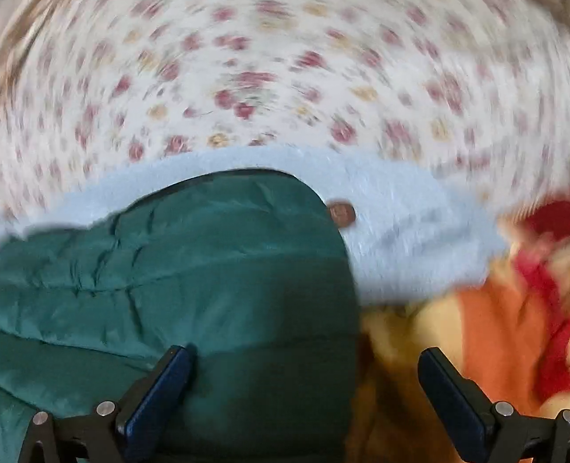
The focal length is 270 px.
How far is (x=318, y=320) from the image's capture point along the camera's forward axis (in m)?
0.111

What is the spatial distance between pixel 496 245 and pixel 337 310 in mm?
183

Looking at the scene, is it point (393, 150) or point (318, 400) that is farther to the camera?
point (393, 150)

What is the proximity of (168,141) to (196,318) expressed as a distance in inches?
10.28

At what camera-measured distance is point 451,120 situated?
0.264 m

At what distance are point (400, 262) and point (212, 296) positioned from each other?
5.41 inches

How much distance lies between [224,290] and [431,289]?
5.59 inches

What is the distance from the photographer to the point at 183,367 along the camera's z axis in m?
0.094

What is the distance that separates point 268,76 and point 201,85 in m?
0.081

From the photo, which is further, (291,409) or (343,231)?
(343,231)

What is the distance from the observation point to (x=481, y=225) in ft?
0.668

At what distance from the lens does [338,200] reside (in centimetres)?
23.5

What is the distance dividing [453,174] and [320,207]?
0.206 m

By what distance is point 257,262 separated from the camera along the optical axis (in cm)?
13.1

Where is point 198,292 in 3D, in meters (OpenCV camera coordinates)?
(-0.041, 0.028, 0.122)

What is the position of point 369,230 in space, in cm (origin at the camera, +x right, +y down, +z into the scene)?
(6.7, -0.2, 21.0)

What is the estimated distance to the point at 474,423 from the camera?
5.0 cm

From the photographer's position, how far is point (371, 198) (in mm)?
231

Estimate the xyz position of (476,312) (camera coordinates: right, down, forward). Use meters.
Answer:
(0.151, 0.059, 0.171)

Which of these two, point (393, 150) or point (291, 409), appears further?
point (393, 150)

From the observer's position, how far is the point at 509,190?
26.1 cm

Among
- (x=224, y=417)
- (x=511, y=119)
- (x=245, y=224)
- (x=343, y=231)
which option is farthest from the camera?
(x=511, y=119)

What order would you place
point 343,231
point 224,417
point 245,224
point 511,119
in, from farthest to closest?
point 511,119 > point 343,231 > point 245,224 > point 224,417
